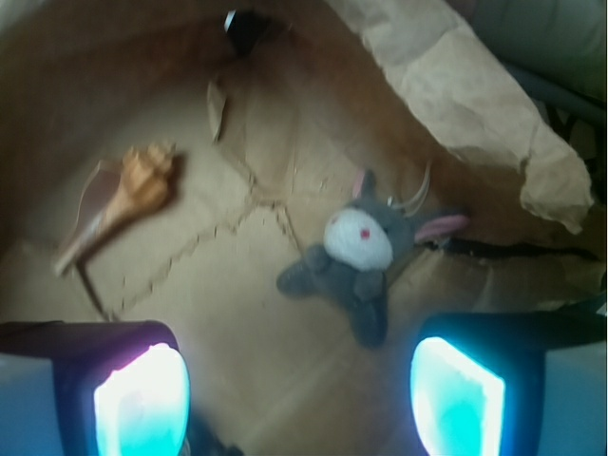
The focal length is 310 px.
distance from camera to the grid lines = Grid lines not visible.
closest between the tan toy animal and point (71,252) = Not in frame.
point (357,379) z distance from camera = 174 mm.
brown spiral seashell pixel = (123,194)
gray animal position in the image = (356,259)
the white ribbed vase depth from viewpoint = No white ribbed vase visible.
